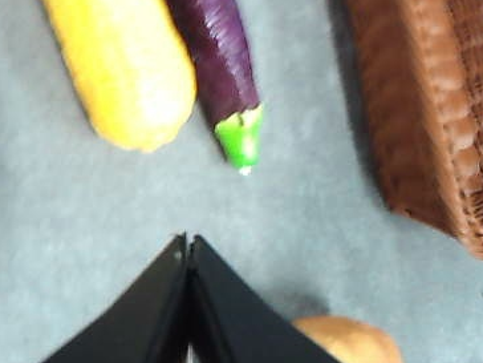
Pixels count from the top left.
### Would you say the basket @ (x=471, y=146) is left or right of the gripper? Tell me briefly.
Compared with the jaws, the basket @ (x=471, y=146) is off to the right.

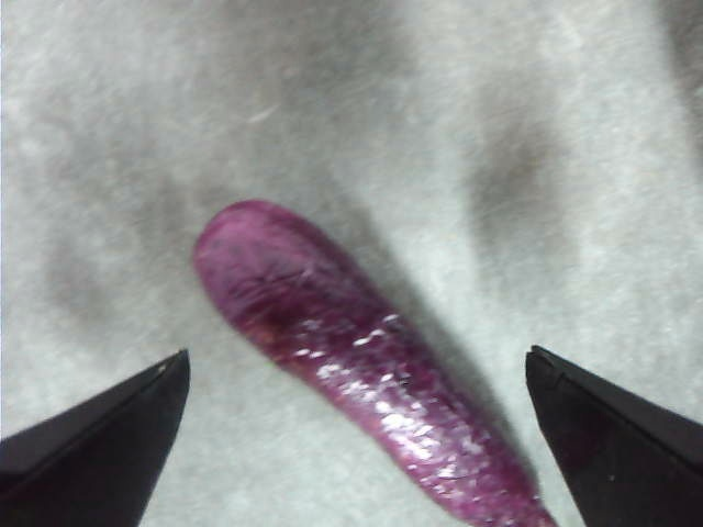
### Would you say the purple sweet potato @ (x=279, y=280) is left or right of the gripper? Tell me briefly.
Compared with the jaws, the purple sweet potato @ (x=279, y=280) is off to the left.

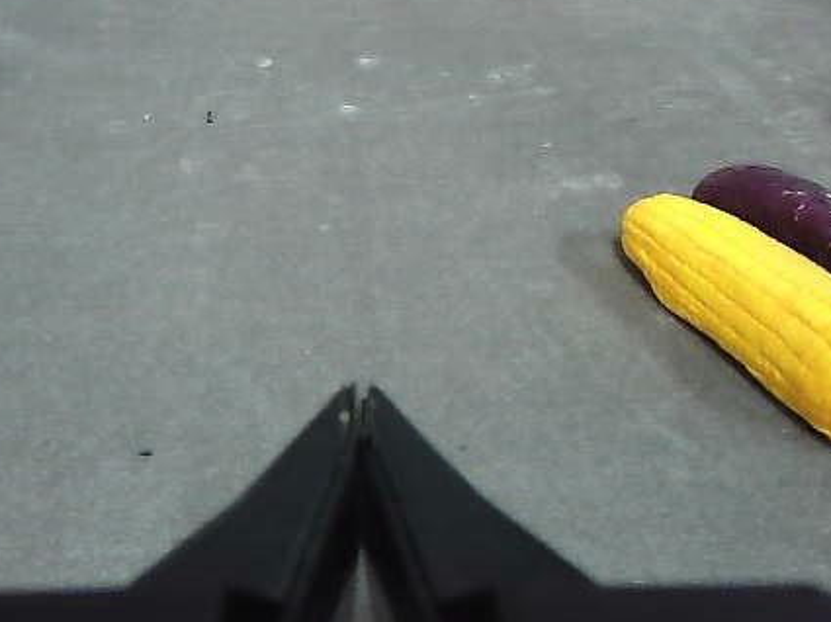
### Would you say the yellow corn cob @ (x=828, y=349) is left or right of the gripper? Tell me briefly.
Compared with the jaws, the yellow corn cob @ (x=828, y=349) is off to the right.

